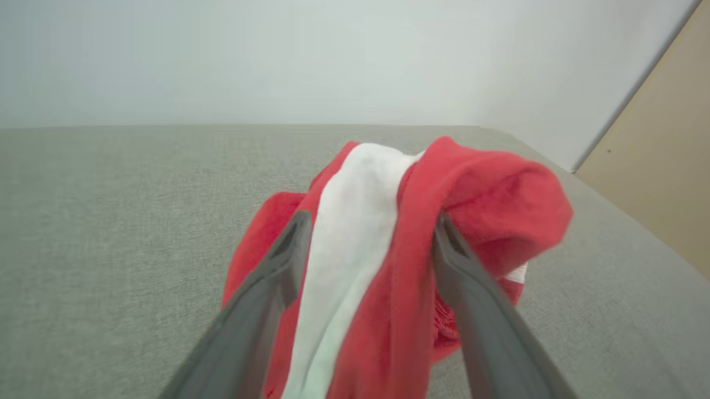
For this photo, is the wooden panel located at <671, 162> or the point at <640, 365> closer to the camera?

the point at <640, 365>

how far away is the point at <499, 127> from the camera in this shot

around 79.5 centimetres

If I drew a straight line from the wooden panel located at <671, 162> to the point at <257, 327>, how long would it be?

around 140.9 centimetres

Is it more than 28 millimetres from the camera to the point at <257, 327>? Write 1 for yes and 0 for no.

1

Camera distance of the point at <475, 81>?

around 65.5 centimetres

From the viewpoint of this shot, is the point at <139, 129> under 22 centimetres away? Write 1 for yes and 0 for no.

0

